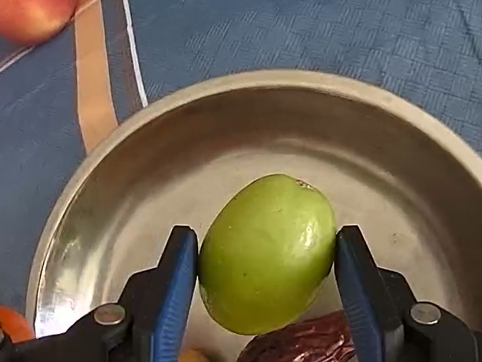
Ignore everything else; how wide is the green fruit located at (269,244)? The green fruit located at (269,244): about 0.035 meters.
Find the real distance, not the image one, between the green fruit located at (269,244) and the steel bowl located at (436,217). 0.089 meters
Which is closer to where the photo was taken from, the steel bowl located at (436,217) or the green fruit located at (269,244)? The green fruit is closest.
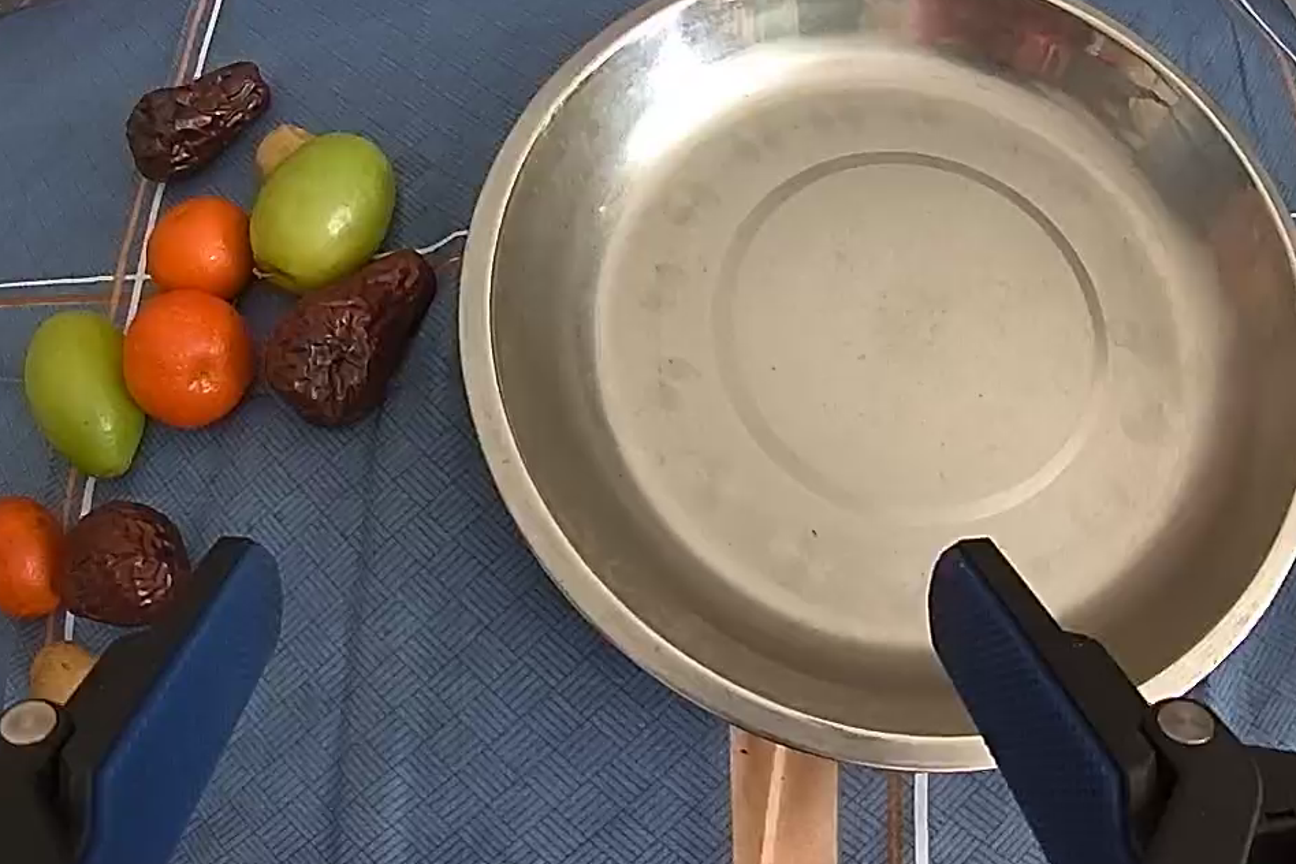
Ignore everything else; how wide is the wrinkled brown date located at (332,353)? The wrinkled brown date located at (332,353): about 0.033 meters.
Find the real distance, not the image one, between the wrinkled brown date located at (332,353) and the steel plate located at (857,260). 0.146 meters
